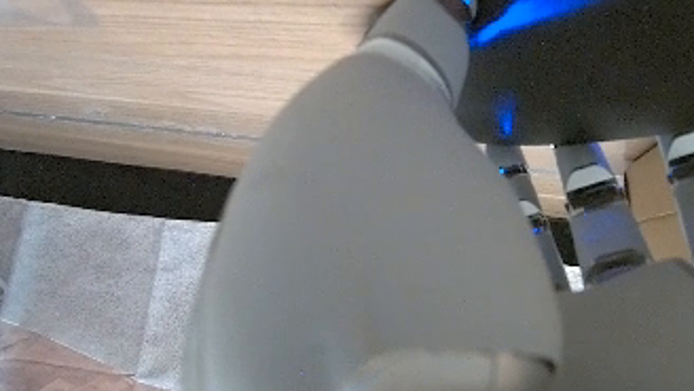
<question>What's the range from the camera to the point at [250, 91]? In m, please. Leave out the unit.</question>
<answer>0.30</answer>
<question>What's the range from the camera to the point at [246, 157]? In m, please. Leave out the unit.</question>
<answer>0.53</answer>
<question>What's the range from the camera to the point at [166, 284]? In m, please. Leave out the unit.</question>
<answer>0.66</answer>
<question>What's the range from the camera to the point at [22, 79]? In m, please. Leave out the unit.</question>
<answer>0.38</answer>
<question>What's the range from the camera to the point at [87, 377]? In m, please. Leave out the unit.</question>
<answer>0.68</answer>
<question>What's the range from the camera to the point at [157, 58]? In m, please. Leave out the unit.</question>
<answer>0.27</answer>
